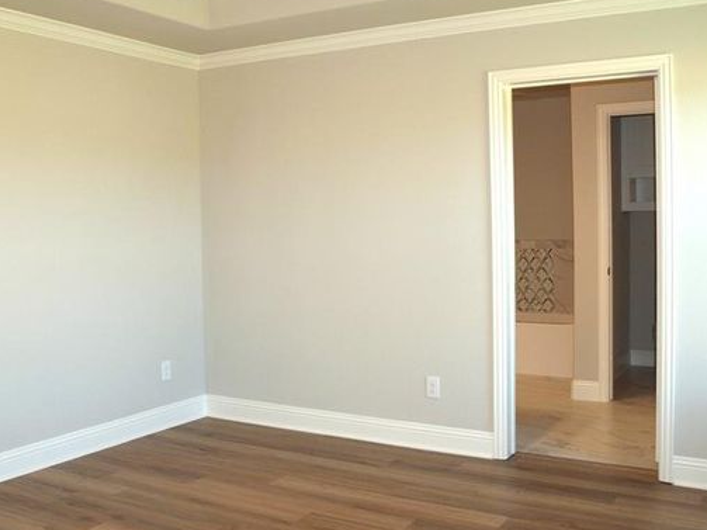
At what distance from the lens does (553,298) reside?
24.0ft

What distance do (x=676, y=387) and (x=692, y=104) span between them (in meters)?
1.42

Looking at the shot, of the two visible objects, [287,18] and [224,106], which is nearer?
[287,18]

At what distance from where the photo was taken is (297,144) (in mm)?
5120

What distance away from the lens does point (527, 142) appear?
7.51m

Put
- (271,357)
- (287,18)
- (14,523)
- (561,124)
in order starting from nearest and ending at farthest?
(14,523)
(287,18)
(271,357)
(561,124)

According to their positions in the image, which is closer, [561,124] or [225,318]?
[225,318]

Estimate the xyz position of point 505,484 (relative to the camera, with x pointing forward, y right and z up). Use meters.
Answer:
(4.18, 0.78, -1.13)

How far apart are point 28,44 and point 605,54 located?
3.12m

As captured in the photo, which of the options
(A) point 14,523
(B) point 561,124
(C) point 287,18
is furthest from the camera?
(B) point 561,124

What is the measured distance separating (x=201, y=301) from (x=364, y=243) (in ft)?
4.48

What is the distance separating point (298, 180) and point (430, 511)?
2.27 metres

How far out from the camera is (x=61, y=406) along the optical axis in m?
4.57

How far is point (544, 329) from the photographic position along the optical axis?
22.8 feet

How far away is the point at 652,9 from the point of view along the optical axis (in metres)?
3.99

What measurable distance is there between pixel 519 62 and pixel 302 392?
2471 mm

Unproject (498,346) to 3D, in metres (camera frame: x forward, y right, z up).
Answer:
(4.52, 0.81, -0.46)

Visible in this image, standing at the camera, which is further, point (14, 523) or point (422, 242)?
point (422, 242)

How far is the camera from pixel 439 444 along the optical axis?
4.76 meters

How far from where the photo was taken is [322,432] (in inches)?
203

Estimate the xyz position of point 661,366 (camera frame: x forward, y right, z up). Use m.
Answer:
(4.11, 1.56, -0.51)

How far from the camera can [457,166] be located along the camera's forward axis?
458cm

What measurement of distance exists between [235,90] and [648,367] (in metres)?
4.58
